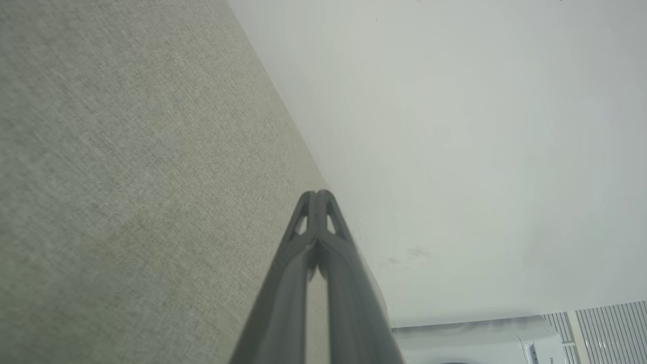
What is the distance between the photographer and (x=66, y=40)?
13.5 centimetres

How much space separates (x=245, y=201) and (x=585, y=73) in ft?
2.250

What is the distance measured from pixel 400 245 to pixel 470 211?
0.779 feet

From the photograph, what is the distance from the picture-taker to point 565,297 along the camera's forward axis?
3.024 feet

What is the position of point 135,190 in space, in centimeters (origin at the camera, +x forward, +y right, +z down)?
(15.1, -10.7, 0.5)

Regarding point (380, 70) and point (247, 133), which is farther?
point (380, 70)

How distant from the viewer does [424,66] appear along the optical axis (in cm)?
53.7

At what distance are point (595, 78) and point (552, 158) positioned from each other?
7.56 inches

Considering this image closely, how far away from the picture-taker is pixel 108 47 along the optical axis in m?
0.155

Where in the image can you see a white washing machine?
(471, 353)

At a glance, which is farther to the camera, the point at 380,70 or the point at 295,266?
the point at 380,70

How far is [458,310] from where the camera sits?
1.050 meters

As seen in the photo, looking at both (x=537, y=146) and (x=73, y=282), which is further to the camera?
(x=537, y=146)

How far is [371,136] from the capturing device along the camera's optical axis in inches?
25.44

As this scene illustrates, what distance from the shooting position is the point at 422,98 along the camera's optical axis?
0.576 meters

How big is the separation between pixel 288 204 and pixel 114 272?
0.587 ft

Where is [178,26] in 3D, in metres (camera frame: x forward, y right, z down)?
(0.215, -0.119, -0.128)

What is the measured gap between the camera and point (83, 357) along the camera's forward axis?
0.374ft
